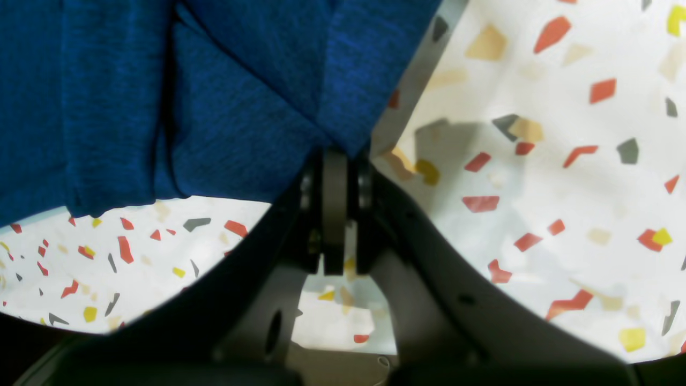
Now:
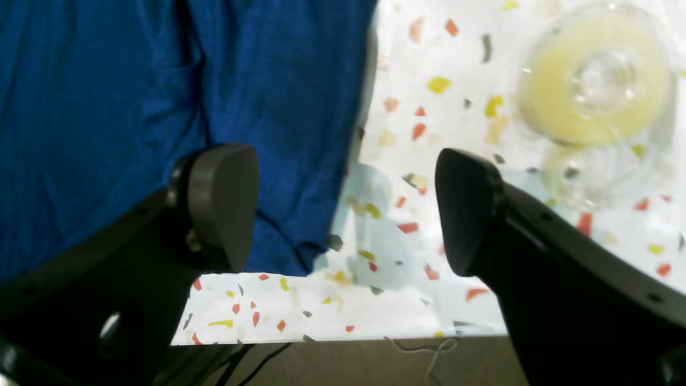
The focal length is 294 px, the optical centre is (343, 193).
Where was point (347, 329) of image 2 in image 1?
[356, 339]
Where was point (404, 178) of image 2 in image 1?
[498, 123]
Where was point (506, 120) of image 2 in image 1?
out of view
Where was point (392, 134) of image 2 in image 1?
[501, 35]
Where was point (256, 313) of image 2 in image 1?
hidden
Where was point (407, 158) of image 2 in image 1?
[514, 87]
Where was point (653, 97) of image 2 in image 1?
out of view
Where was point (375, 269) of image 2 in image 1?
hidden
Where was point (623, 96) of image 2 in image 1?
out of view
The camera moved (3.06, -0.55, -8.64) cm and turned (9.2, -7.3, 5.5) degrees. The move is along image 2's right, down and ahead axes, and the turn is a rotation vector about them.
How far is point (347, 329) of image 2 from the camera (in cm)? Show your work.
In image 1: (356, 339)
Lens distortion: small
With the camera's turn undone = (356, 339) rotated by (-9.2, 7.3, -5.5) degrees = (415, 403)
Disparity in y = 403 - 329 = 74 px
Pixels from centre = 403 - 193 = 210 px
Depth = (focal length * move down - pixels from centre * move ahead) / disparity = (294 * (-0.55) - 210 * (-8.64)) / 74 = (-161.7 - (-1814.4)) / 74 = 1652.7 / 74 = 22.3 cm
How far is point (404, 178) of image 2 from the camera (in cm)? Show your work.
In image 1: (498, 123)
Lens distortion: small
With the camera's turn undone = (498, 123) rotated by (-9.2, 7.3, -5.5) degrees = (538, 151)
Disparity in x = 538 - 404 = 134 px
Pixels from centre = 538 - 343 = 195 px
Depth = (focal length * move right - pixels from centre * move ahead) / disparity = (294 * 3.06 - 195 * (-8.64)) / 134 = (899.64 - (-1684.8)) / 134 = 2584.44 / 134 = 19.3 cm
